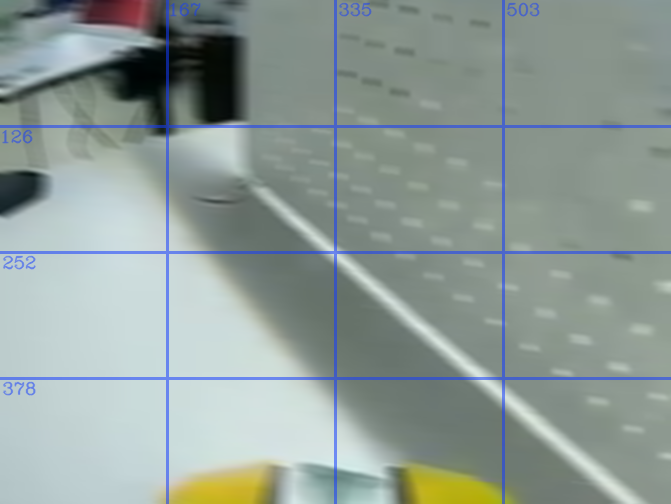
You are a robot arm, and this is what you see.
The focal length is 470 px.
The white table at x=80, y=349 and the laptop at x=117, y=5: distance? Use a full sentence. The real-world distance between the white table at x=80, y=349 and the laptop at x=117, y=5 is approximately 63.2 cm.
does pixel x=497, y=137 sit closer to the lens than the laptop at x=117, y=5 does yes
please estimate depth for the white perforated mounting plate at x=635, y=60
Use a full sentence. Measured from the camera, the white perforated mounting plate at x=635, y=60 is 14.5 cm away.
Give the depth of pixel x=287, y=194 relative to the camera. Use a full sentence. The distance from the camera to pixel x=287, y=194 is 41.4 cm.
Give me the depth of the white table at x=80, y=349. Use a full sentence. Relative to the camera, the white table at x=80, y=349 sits at a depth of 27.4 cm.
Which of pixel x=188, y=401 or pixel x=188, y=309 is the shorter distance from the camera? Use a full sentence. Comparing pixel x=188, y=401 with pixel x=188, y=309, the nearer to the camera is pixel x=188, y=401.
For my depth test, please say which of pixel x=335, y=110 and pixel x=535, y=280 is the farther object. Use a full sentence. Comparing pixel x=335, y=110 with pixel x=535, y=280, the object at greater depth is pixel x=335, y=110.
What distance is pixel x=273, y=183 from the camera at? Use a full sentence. The estimated depth of pixel x=273, y=183 from the camera is 42.7 cm.
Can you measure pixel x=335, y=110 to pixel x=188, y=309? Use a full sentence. In the real scene, pixel x=335, y=110 and pixel x=188, y=309 are separated by 17.5 cm, point to point.
